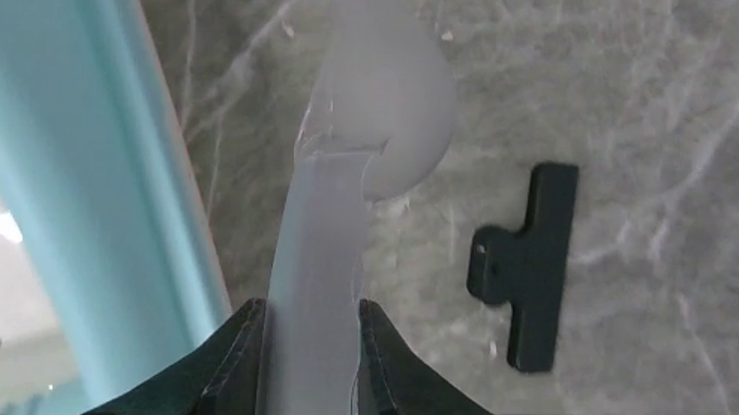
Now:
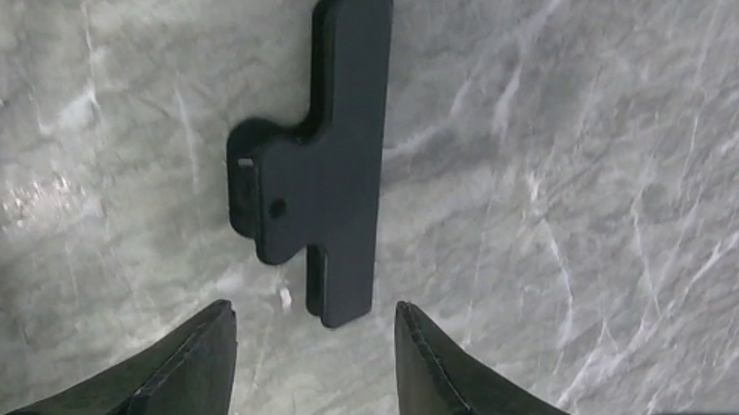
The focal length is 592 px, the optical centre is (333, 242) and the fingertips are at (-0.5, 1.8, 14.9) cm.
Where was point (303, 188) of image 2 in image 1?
[512, 263]
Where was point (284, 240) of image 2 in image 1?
[496, 291]
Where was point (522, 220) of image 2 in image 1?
[676, 331]
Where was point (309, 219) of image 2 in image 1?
[514, 283]
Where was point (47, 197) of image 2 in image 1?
[371, 250]
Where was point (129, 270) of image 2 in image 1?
[401, 305]
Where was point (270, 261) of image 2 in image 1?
[485, 301]
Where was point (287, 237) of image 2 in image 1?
[498, 290]
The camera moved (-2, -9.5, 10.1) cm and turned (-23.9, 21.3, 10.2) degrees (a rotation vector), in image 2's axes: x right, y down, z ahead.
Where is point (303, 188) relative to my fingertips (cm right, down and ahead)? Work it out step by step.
Match in image 1: (512, 263)
Lens distortion: small
Without the rotation = (512, 263) rotated by (23.9, -21.3, -10.2) degrees = (267, -7)
Disparity in y = -7 - 188 = -195 px
Pixels from centre = -7 - 242 = -249 px
Depth = (focal length * move down - pixels from centre * move ahead) / disparity = (592 * (-9.5) - (-249) * 10.1) / (-195) = (-5624 - (-2514.9)) / (-195) = -3109.1 / (-195) = 15.9 cm
Right of the camera = (x - centre x) * depth / focal length = (303 - 333) * 15.9 / 592 = -0.8 cm
Down from the camera = (y - centre y) * depth / focal length = (188 - 242) * 15.9 / 592 = -1.5 cm
From the fingertips = (right, down, depth) - fingertips = (-0.8, -1.5, 15.9) - (-0.5, 1.8, 14.9) = (-0.3, -3.3, 1.0) cm
Between the fingers? no
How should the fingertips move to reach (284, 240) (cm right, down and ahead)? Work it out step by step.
Match in image 1: (496, 291)
Lens distortion: small
Without the rotation = (496, 291) rotated by (23.9, -21.3, -10.2) degrees = (256, 26)
Disparity in y = 26 - 240 = -214 px
Pixels from centre = 26 - 242 = -216 px
Depth = (focal length * move down - pixels from centre * move ahead) / disparity = (592 * (-9.5) - (-216) * 10.1) / (-214) = (-5624 - (-2181.6)) / (-214) = -3442.4 / (-214) = 16.1 cm
Right of the camera = (x - centre x) * depth / focal length = (284 - 333) * 16.1 / 592 = -1.3 cm
Down from the camera = (y - centre y) * depth / focal length = (240 - 242) * 16.1 / 592 = -0.1 cm
From the fingertips = (right, down, depth) - fingertips = (-1.3, -0.1, 16.1) - (-0.5, 1.8, 14.9) = (-0.8, -1.9, 1.2) cm
Between the fingers? no
